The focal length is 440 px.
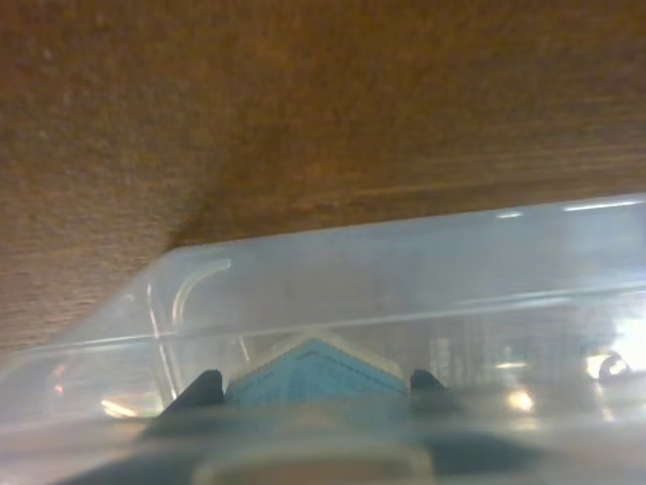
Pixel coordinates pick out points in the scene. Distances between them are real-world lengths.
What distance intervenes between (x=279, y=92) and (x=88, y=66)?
5.5 cm

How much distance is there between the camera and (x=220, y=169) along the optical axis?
131mm

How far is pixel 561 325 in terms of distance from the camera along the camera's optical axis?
141mm

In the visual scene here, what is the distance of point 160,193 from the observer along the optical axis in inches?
5.30

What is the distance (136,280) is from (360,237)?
0.245 feet

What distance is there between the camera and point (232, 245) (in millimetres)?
138

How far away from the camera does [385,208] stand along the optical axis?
0.133 meters

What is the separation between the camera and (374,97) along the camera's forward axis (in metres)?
0.123

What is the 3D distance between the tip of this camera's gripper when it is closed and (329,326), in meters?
0.049

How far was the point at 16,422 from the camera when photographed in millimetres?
172

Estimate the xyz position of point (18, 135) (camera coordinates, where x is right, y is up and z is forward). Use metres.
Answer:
(-0.092, 0.032, 0.131)

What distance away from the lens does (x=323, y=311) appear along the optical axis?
0.142m

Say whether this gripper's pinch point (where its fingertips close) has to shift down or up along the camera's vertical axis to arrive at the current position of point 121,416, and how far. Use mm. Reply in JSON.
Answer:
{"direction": "down", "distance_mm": 31}

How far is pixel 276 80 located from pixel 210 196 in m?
0.040

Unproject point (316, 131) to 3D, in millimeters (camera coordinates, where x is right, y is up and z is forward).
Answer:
(-2, 32, 127)

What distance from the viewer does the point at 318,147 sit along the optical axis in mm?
128

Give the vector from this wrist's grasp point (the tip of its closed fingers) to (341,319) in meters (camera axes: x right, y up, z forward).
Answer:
(0.007, 0.009, 0.049)

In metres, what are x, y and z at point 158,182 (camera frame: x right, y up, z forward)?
(-0.050, 0.018, 0.134)

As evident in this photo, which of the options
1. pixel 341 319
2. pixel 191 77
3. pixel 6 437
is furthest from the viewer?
pixel 6 437

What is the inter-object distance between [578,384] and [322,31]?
0.138 meters

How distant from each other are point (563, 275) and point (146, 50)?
5.60 inches

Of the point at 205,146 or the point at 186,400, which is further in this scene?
the point at 205,146

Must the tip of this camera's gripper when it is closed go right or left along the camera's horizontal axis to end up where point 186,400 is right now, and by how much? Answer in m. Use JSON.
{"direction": "left", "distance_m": 0.024}

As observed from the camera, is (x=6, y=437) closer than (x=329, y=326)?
No

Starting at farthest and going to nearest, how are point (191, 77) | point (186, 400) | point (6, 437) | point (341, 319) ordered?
point (6, 437) > point (341, 319) > point (191, 77) > point (186, 400)

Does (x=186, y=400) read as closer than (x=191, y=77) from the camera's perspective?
Yes

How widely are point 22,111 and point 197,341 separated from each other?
0.289 ft
